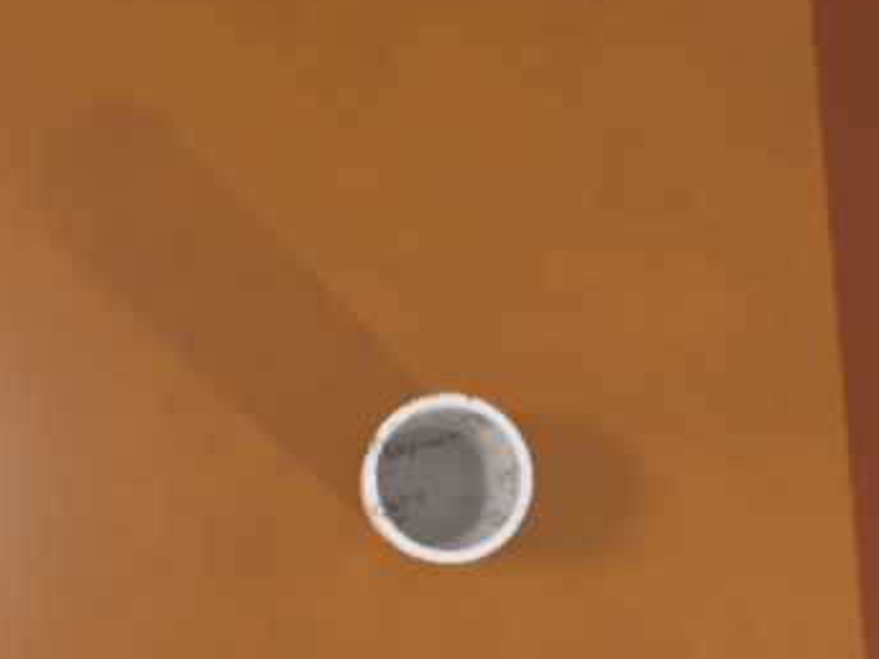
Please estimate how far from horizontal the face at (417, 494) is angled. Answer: 0°
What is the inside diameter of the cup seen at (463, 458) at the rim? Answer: 56 millimetres
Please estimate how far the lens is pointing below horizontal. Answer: 80°
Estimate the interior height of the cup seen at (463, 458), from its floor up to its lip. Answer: 88 millimetres
